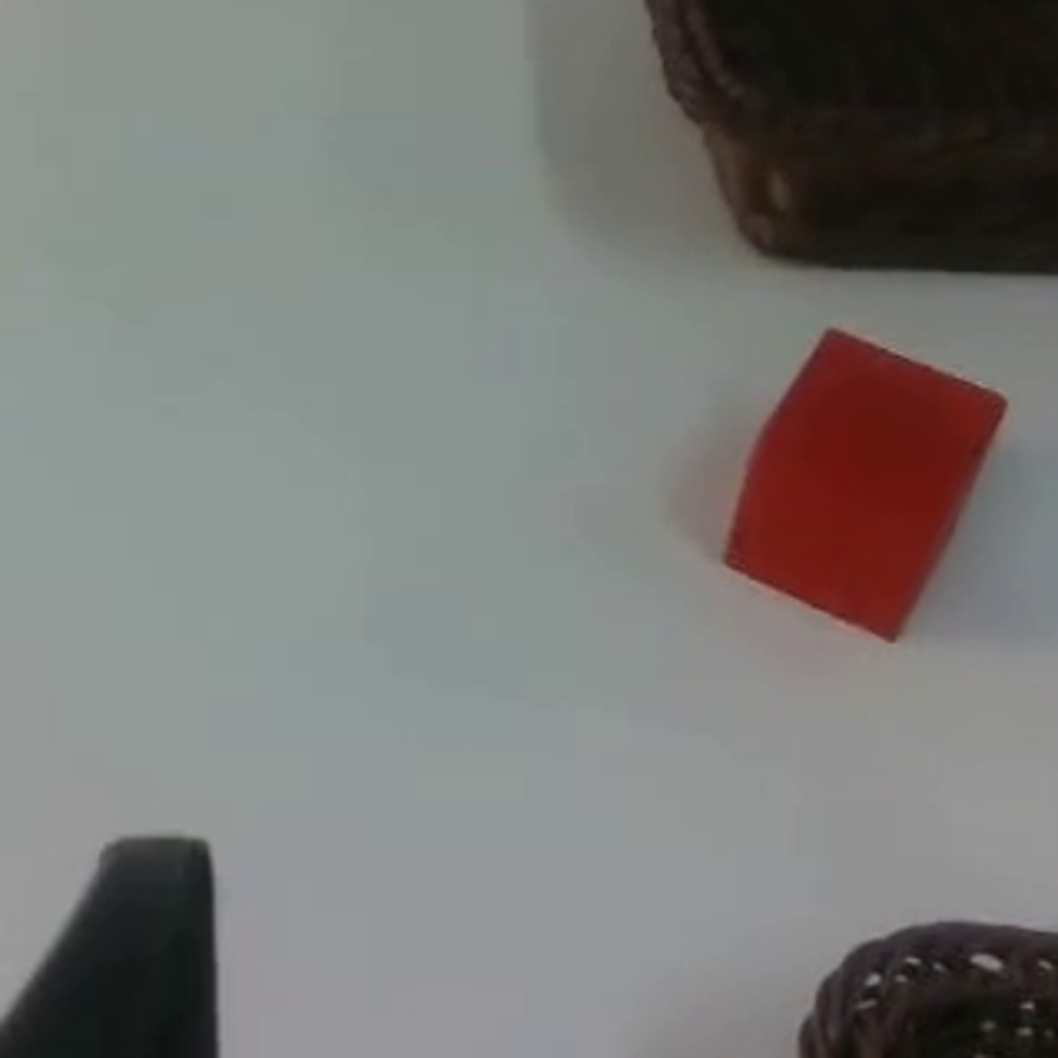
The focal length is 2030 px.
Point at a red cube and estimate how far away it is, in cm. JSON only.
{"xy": [867, 459], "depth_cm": 50.1}
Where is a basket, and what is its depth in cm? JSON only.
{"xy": [976, 21], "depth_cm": 68.3}
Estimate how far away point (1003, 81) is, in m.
0.66
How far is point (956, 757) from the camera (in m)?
0.50
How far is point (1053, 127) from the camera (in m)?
0.55
